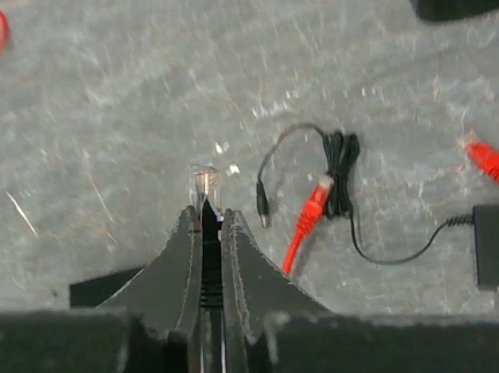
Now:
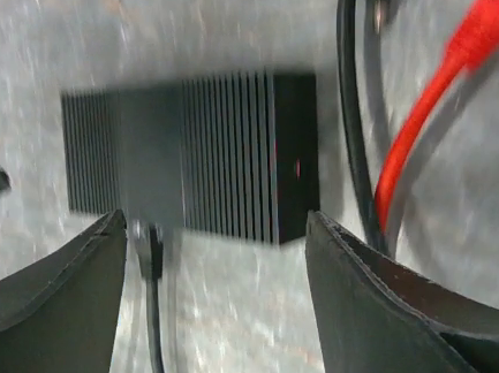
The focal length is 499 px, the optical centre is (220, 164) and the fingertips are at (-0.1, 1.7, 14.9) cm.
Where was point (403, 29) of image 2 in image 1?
[275, 227]
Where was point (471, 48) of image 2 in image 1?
[305, 227]
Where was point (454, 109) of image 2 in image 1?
[304, 258]
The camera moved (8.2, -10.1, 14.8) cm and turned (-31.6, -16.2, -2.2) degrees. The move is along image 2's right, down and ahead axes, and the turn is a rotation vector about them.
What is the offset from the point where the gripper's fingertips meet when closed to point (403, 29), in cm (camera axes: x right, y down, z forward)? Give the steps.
Same point in image 1: (275, 227)
Lens distortion: small
Corrected for the turn = (275, 227) rotated by (31.6, 16.2, 2.2) degrees = (446, -65)
Parallax in y = -65 − 29 = -94 px
Pixels from centre = -65 − 164 = -229 px
Depth = (focal length × move down − pixels from centre × move ahead) / parallax = (499 × (-10.1) − (-229) × 14.8) / (-94) = (-5039.9 − (-3389.2)) / (-94) = -1650.7 / (-94) = 17.6 cm
Right of the camera = (x − centre x) × depth / focal length = (403 − 220) × 17.6 / 499 = 6.5 cm
Down from the camera = (y − centre y) × depth / focal length = (29 − 164) × 17.6 / 499 = -4.8 cm
Offset = (right, down, depth) − fingertips = (6.5, -4.8, 17.6) − (-0.1, 1.7, 14.9) = (6.6, -6.5, 2.7) cm
Is that point where the fingertips would close? no
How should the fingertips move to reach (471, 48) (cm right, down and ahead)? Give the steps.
Same point in image 1: (305, 227)
Lens distortion: small
Corrected for the turn = (305, 227) rotated by (31.6, 16.2, 2.2) degrees = (485, -66)
Parallax in y = -66 − 48 = -114 px
Pixels from centre = -66 − 164 = -230 px
Depth = (focal length × move down − pixels from centre × move ahead) / parallax = (499 × (-10.1) − (-230) × 14.8) / (-114) = (-5039.9 − (-3404)) / (-114) = -1635.9 / (-114) = 14.4 cm
Right of the camera = (x − centre x) × depth / focal length = (471 − 220) × 14.4 / 499 = 7.2 cm
Down from the camera = (y − centre y) × depth / focal length = (48 − 164) × 14.4 / 499 = -3.3 cm
Offset = (right, down, depth) − fingertips = (7.2, -3.3, 14.4) − (-0.1, 1.7, 14.9) = (7.3, -5.0, -0.5) cm
Is that point where the fingertips would close? no
